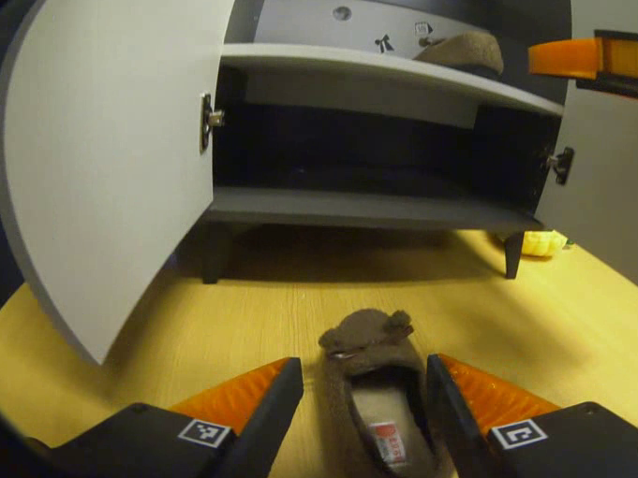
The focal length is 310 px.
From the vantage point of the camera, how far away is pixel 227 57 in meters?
0.251

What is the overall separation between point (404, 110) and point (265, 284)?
0.431m

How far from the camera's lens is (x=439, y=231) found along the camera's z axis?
0.570 m

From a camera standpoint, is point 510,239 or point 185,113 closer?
point 185,113

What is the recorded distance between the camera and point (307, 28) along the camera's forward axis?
43.2 cm

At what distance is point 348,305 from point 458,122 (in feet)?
1.506

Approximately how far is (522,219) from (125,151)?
45.8 cm

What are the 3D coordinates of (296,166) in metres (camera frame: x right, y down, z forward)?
(-0.041, -0.141, 0.507)

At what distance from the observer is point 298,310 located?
1.168ft

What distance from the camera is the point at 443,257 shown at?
0.478 meters

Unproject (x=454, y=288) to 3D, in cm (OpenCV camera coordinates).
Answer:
(19.5, 8.5, 39.9)

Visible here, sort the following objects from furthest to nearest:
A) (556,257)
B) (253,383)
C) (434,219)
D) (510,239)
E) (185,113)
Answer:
(556,257)
(510,239)
(434,219)
(185,113)
(253,383)

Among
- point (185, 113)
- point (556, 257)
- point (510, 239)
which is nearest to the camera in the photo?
point (185, 113)

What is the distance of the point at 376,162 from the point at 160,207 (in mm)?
448

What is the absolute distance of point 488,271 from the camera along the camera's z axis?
0.439 meters

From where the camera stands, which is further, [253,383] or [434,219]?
[434,219]

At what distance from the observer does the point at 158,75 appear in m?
0.146

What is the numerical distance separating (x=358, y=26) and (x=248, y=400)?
629mm

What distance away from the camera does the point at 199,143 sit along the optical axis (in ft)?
0.836

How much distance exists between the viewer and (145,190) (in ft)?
0.561

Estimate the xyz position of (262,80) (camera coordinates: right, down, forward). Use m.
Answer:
(-0.116, -0.327, 0.477)

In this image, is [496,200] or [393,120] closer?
[496,200]

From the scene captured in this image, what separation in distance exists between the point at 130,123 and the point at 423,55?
16.82 inches
